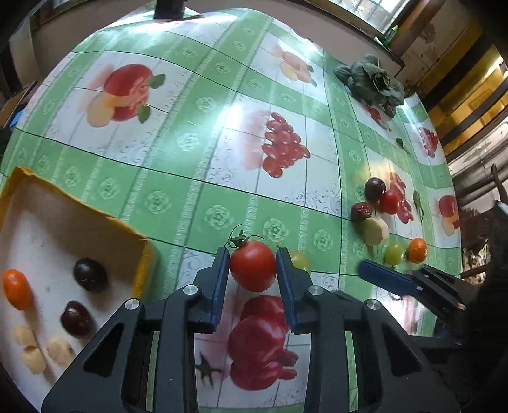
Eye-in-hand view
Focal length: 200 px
Q: Of the green fruit at (394, 253) and the red tomato at (253, 263), which lies nearer to the camera?
1) the red tomato
2) the green fruit
A: 1)
Q: How far away does the orange at (417, 248) sit from the point where this was shot?
1) 365 millimetres
2) 185 millimetres
3) 94 millimetres
A: 2)
Q: What's the minimum gripper opening that fits around the red tomato at (253, 263)?
1) 15 millimetres
2) 29 millimetres
A: 2)
Q: how far the orange at (417, 248) from the red tomato at (253, 263)
1) 229 millimetres
2) 114 millimetres
A: 1)
